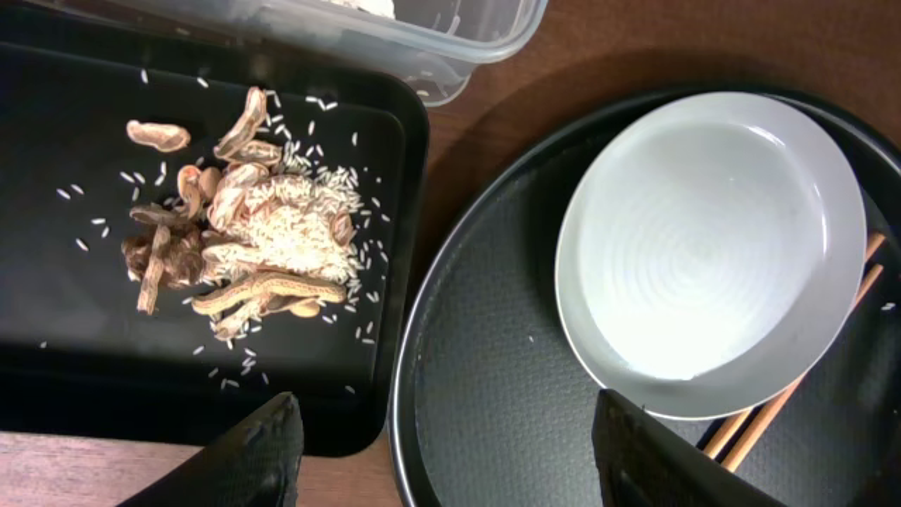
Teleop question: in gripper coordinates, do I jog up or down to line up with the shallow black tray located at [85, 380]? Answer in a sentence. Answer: In the tool frame, the vertical direction toward the shallow black tray located at [85, 380] is down.
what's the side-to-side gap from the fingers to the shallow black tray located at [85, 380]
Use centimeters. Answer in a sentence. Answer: The arm's lateral step to align the jaws with the shallow black tray located at [85, 380] is 19.9 centimeters to the left.
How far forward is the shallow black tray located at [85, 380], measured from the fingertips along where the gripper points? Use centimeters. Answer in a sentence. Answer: Projected onto the approach axis, the distance from the fingertips to the shallow black tray located at [85, 380] comes to 12.0 centimeters.
